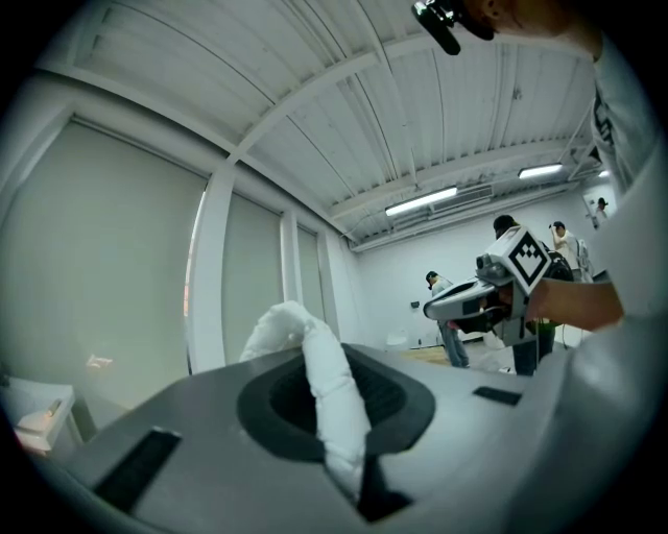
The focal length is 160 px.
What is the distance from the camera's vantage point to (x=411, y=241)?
328.0 cm

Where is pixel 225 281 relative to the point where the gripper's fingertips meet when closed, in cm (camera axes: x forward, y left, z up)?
(105.2, 90.5, -4.8)

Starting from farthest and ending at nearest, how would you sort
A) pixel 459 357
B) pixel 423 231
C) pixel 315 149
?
pixel 423 231 > pixel 459 357 > pixel 315 149

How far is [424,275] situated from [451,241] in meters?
0.960

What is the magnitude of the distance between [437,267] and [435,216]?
1051 millimetres

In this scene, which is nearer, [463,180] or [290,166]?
[290,166]

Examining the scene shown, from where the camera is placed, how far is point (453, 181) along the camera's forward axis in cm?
206.1

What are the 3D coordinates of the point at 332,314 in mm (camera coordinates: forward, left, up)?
(2326, 20, -692)

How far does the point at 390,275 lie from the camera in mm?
3381

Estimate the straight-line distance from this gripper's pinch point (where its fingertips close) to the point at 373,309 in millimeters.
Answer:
3546

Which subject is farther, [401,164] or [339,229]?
[339,229]

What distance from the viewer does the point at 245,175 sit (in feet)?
4.366

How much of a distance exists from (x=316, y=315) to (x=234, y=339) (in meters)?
1.216

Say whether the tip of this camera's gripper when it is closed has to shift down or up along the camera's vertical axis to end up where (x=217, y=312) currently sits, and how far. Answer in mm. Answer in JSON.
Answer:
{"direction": "down", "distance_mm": 247}

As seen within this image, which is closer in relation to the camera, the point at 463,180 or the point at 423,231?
the point at 463,180

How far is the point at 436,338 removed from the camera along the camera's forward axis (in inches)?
106.00

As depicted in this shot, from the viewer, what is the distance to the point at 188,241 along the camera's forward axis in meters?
0.918

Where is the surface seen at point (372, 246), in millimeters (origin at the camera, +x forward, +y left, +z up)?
(3430, -855, 497)

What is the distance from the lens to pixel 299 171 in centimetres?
171.4

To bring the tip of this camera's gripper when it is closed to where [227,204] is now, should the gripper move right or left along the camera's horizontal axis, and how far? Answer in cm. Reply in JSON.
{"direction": "left", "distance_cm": 91.6}

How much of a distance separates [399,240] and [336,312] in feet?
7.365

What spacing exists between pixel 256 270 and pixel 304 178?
4.244ft

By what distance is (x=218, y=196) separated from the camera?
107.2 centimetres

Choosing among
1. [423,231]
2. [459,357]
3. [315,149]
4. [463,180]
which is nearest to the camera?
[315,149]

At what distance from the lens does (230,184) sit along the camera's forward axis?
3.868 feet

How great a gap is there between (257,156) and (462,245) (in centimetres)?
381.7

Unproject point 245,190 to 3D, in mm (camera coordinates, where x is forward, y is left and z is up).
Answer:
(1416, 915, 820)
